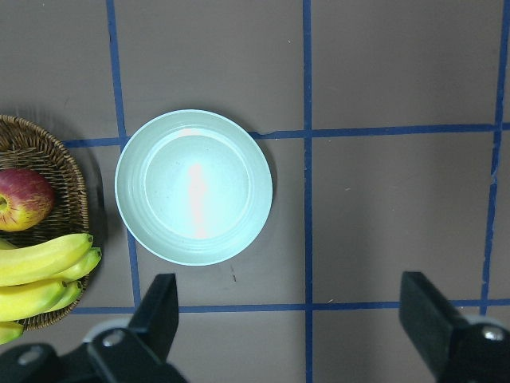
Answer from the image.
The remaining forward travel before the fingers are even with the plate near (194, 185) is 0.324 meters.
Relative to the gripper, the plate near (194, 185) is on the left.
